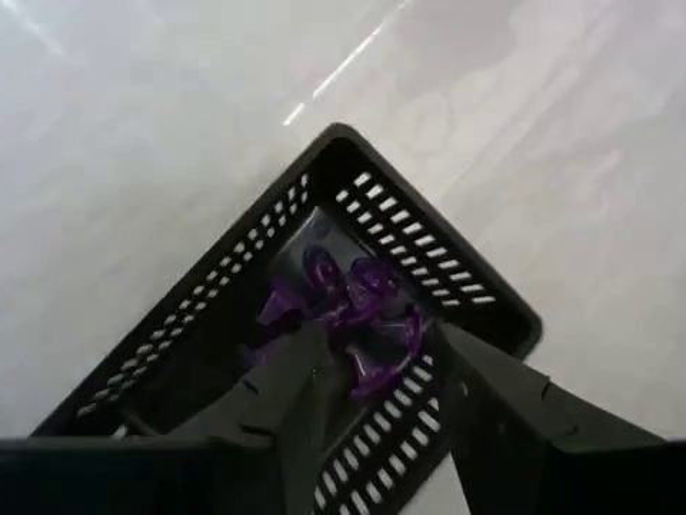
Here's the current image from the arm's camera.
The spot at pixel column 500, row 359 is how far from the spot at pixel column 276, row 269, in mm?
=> 138 mm.
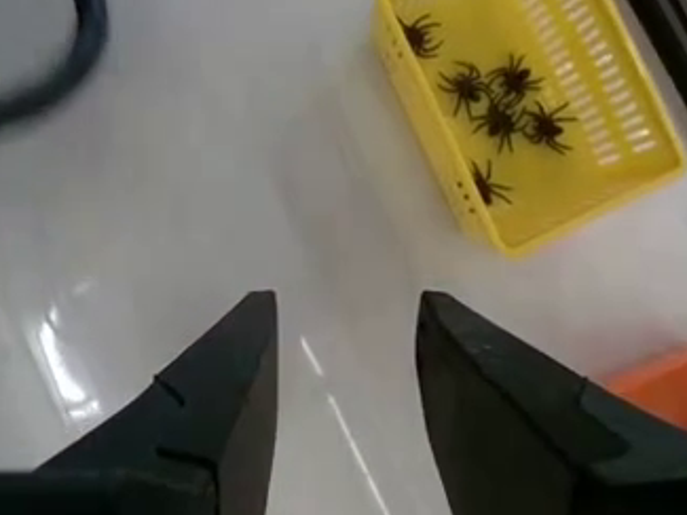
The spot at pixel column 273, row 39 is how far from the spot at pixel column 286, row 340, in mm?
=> 161 mm.
